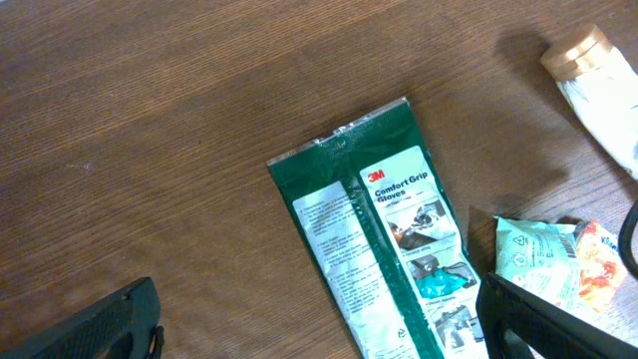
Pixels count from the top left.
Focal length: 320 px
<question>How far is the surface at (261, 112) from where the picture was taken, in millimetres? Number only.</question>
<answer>315</answer>
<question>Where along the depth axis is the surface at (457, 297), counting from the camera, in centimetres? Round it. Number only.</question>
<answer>30</answer>
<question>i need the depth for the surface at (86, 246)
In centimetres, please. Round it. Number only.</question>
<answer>30</answer>
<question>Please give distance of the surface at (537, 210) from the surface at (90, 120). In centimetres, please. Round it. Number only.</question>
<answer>45</answer>
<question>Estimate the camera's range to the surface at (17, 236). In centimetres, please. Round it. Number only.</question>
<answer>29</answer>
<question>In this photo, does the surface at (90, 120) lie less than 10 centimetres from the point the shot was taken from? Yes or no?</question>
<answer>no</answer>
